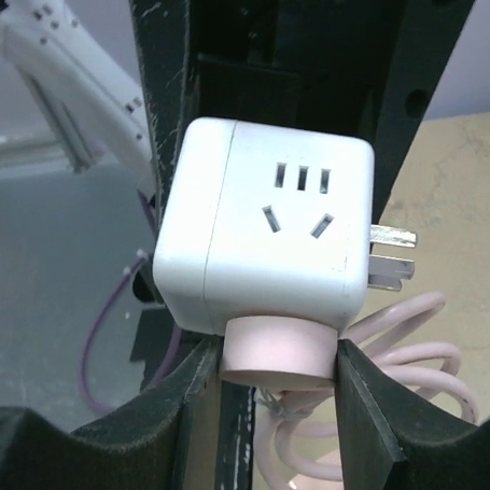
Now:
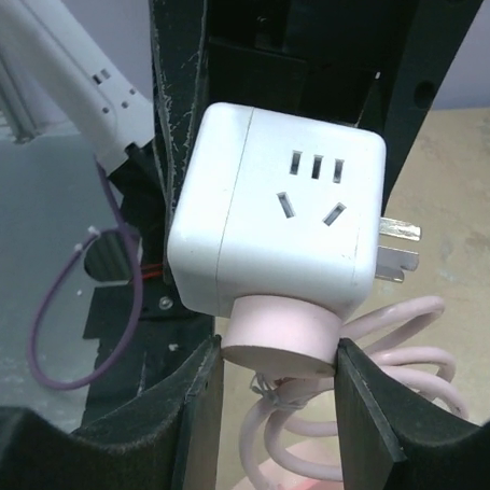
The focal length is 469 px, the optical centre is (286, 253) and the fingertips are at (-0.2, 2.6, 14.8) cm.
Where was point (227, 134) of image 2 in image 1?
[209, 149]
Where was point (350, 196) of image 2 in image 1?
[338, 206]
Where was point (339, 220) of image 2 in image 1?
[328, 231]
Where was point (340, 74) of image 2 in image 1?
[341, 87]
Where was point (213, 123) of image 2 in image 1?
[194, 138]
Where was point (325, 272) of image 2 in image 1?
[315, 286]
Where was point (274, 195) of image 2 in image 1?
[259, 209]
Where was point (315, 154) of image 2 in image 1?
[300, 165]
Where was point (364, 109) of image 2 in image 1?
[362, 120]
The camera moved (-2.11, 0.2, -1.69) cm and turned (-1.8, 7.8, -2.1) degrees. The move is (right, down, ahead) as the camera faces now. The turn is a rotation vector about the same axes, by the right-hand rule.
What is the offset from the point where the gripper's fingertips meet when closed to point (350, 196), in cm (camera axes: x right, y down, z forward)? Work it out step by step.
In image 1: (338, 206)
Lens distortion: small
Without the rotation = (338, 206) rotated by (1.8, -7.8, 2.1) degrees = (276, 192)
Shift in x = 276 - 350 = -74 px
Pixels from centre = 276 - 286 = -10 px
Depth = (focal length · move right - pixels from centre · move ahead) / shift = (469 · (-2.11) - (-10) · (-1.69)) / (-74) = (-989.59 - 16.9) / (-74) = -1006.49 / (-74) = 13.6 cm
Right of the camera = (x - centre x) · depth / focal length = (350 - 286) · 13.6 / 469 = 1.9 cm
Down from the camera = (y - centre y) · depth / focal length = (196 - 253) · 13.6 / 469 = -1.7 cm
From the fingertips = (right, down, depth) - fingertips = (1.9, -1.7, 13.6) - (-0.2, 2.6, 14.8) = (2.1, -4.3, -1.2) cm
Between the fingers? no
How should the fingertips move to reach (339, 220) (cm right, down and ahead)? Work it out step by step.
In image 1: (328, 231)
Lens distortion: small
Without the rotation = (328, 231) rotated by (1.8, -7.8, 2.1) degrees = (265, 217)
Shift in x = 265 - 339 = -74 px
Pixels from centre = 265 - 286 = -21 px
Depth = (focal length · move right - pixels from centre · move ahead) / shift = (469 · (-2.11) - (-21) · (-1.69)) / (-74) = (-989.59 - 35.49) / (-74) = -1025.08 / (-74) = 13.9 cm
Right of the camera = (x - centre x) · depth / focal length = (339 - 286) · 13.9 / 469 = 1.6 cm
Down from the camera = (y - centre y) · depth / focal length = (220 - 253) · 13.9 / 469 = -1.0 cm
From the fingertips = (right, down, depth) - fingertips = (1.6, -1.0, 13.9) - (-0.2, 2.6, 14.8) = (1.8, -3.6, -0.9) cm
Between the fingers? no
